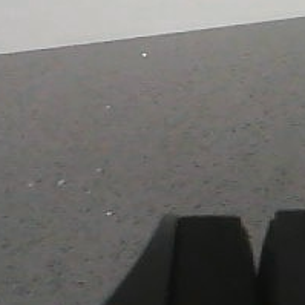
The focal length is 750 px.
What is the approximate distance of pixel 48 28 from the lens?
687mm

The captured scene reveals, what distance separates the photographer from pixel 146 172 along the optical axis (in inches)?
17.20

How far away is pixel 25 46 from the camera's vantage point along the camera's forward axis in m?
0.695

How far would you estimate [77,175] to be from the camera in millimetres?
447

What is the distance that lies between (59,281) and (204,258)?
25.8 centimetres

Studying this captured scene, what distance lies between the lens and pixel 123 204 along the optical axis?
0.407 metres

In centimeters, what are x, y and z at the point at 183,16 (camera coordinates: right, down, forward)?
(2.7, -12.2, 67.3)

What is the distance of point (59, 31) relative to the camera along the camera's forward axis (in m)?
0.688

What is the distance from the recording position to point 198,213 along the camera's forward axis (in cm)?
38.5

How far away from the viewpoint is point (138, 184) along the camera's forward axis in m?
0.424

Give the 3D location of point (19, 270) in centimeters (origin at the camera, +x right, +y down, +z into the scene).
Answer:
(-5.9, 5.3, 36.5)

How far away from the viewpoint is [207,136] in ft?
1.522

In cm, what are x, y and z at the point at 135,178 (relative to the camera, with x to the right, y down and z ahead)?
(-0.9, 1.4, 43.1)

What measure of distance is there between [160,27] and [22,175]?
0.266m

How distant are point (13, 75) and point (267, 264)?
0.553m
